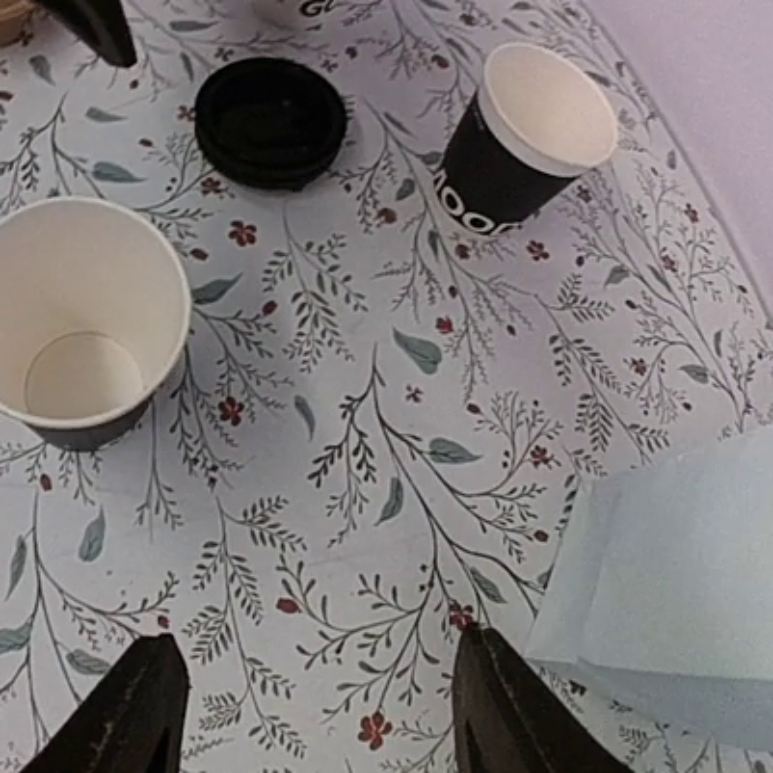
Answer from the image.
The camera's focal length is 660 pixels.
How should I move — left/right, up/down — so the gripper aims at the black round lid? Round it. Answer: Correction is 2 centimeters to the left and 4 centimeters up.
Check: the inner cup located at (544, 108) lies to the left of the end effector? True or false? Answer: False.
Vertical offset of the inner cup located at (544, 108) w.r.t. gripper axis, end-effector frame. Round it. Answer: It's 5 centimeters up.
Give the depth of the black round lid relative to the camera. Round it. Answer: Somewhere near 39 centimeters.
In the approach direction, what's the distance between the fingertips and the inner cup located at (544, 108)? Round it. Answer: 30 centimeters forward.
